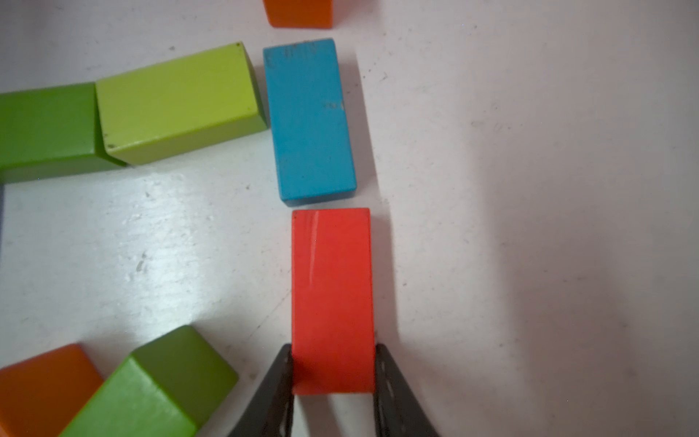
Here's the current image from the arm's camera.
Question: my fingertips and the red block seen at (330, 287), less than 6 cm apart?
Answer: yep

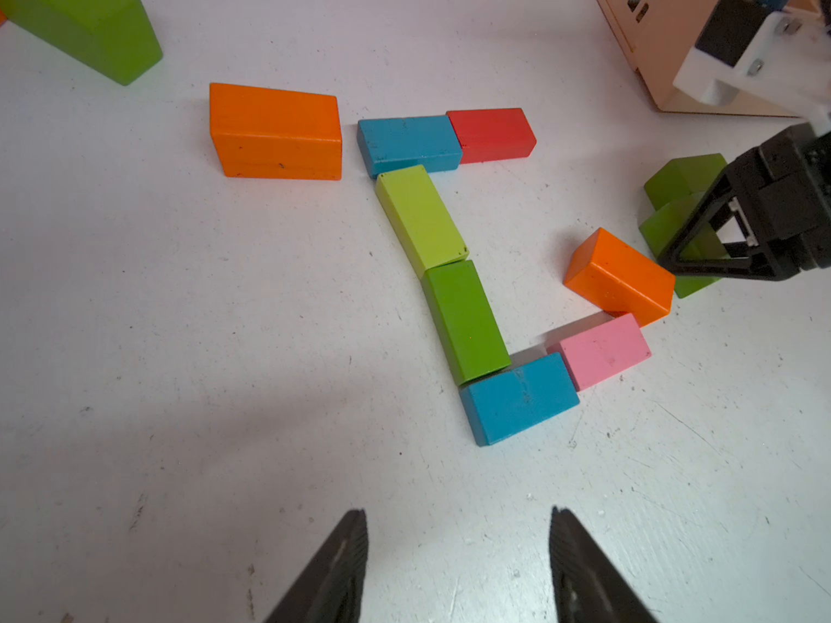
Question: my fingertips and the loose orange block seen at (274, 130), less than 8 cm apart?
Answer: nope

